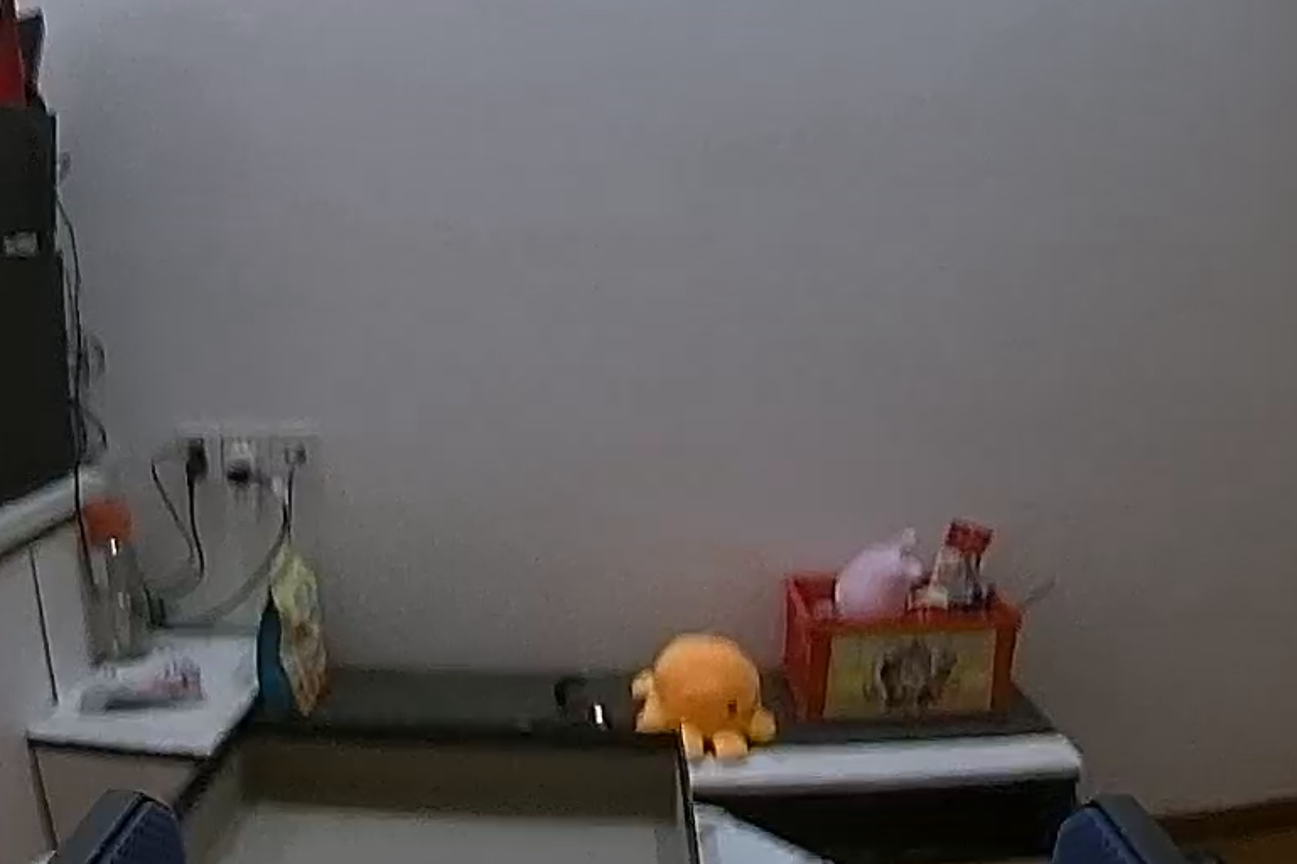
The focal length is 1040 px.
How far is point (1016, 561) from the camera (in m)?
1.64
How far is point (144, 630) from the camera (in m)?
1.55
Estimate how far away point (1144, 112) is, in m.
1.47
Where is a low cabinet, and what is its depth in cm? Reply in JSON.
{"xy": [887, 753], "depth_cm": 135.4}
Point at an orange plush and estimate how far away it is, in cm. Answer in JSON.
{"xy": [705, 684], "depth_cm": 135.6}
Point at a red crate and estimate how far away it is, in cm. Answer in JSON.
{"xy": [893, 660], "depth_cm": 143.5}
